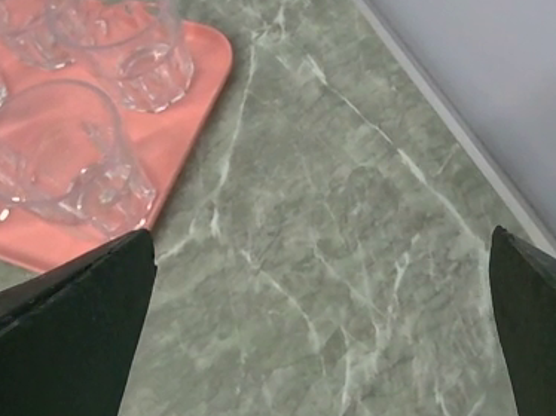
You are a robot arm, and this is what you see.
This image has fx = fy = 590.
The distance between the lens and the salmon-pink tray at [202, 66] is 46.3 centimetres.
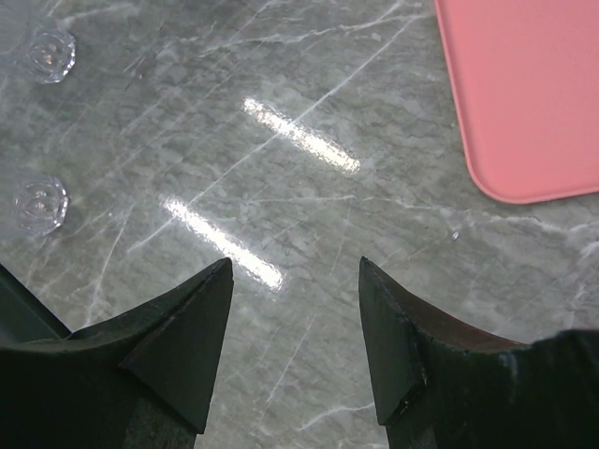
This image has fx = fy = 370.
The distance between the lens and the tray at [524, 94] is 26.8 centimetres.
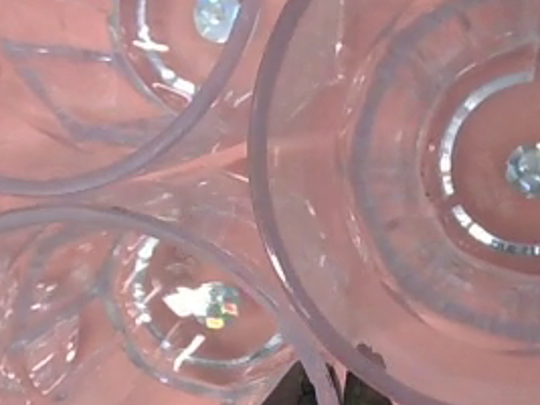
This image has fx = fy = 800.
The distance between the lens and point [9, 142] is 24.4 centimetres.
